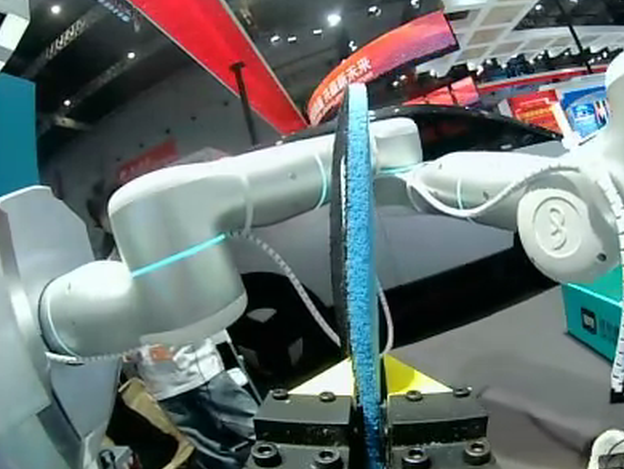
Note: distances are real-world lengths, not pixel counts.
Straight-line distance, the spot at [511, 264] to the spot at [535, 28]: 23.9 feet.
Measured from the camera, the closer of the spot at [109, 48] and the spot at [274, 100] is the spot at [109, 48].
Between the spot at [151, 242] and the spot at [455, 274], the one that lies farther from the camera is the spot at [455, 274].
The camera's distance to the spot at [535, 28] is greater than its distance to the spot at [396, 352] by 16.0 feet.
